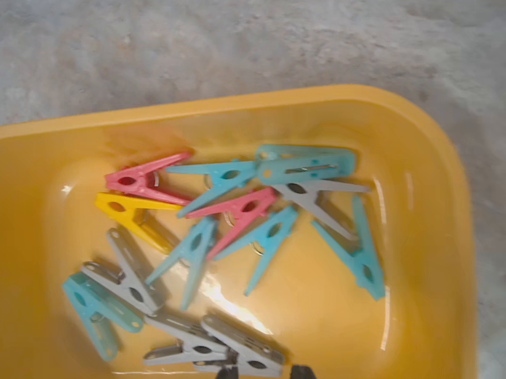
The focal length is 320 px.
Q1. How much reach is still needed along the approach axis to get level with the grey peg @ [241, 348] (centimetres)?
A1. roughly 7.4 cm

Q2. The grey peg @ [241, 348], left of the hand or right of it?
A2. left

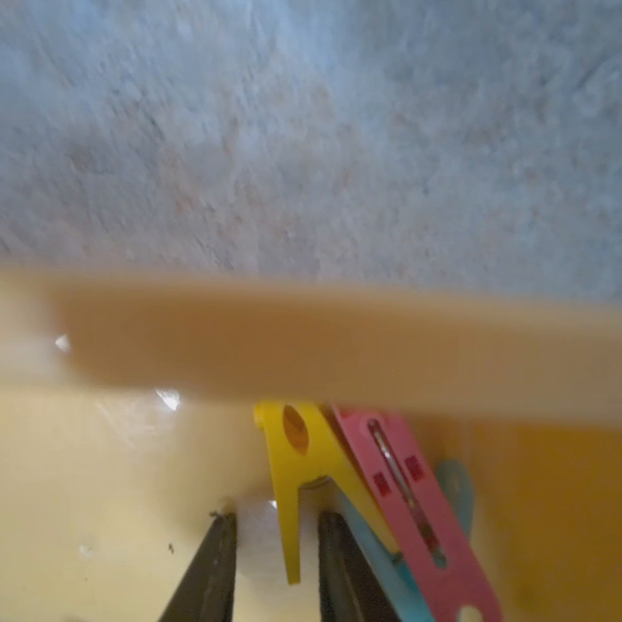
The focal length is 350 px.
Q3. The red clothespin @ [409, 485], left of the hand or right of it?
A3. right

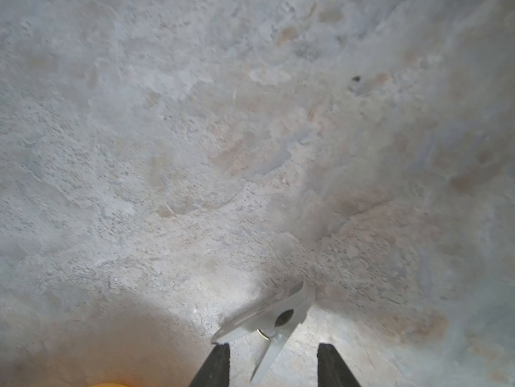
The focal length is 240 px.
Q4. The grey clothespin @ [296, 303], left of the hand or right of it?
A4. right

